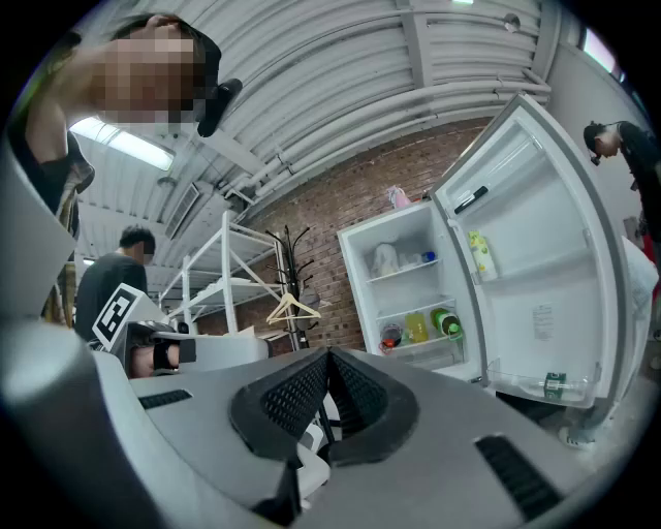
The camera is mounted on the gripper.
Report the depth value at the open fridge at (404, 293). I need it in meters.
1.00 m
Length of the straight line joining the open fridge at (404, 293) and the shelf at (415, 347) in meters?
0.39 m
distance camera the shelf at (415, 347)
I need it in meters.
0.69 m
Quick one: the spot at (312, 158) or the spot at (245, 257), which is farther out from the camera?
The spot at (245, 257)
